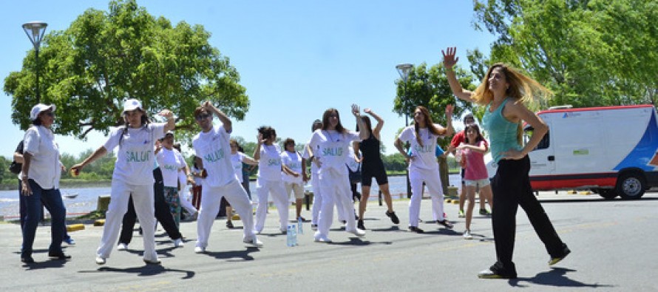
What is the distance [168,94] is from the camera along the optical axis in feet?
83.6

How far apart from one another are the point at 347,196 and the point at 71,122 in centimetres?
1693

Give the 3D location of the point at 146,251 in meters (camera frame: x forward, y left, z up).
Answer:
(8.32, 2.02, -1.17)

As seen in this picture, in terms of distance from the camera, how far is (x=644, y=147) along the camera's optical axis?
20922 millimetres

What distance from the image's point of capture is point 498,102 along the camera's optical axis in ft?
22.1

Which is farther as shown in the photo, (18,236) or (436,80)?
(436,80)

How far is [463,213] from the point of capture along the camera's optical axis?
16.2 meters

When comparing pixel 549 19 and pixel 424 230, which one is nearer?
pixel 424 230

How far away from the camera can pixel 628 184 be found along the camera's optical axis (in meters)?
21.0

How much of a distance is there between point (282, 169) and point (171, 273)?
697 centimetres

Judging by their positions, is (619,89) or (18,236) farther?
(619,89)

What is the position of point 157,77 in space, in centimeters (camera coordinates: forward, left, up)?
(2500, 571, 229)

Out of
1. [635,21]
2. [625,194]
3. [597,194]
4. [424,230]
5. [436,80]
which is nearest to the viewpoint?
[424,230]

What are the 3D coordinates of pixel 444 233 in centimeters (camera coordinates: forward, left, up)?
(1125, -174, -132)

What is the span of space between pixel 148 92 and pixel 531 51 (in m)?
16.6

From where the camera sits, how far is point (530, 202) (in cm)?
690

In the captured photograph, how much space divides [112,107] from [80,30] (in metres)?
2.77

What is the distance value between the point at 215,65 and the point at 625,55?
16758mm

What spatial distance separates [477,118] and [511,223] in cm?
3003

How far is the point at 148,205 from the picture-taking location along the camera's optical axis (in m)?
8.27

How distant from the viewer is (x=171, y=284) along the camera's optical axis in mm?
6715

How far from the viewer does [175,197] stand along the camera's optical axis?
39.7 ft

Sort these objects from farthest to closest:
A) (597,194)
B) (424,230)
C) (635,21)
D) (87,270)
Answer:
(635,21) > (597,194) > (424,230) > (87,270)
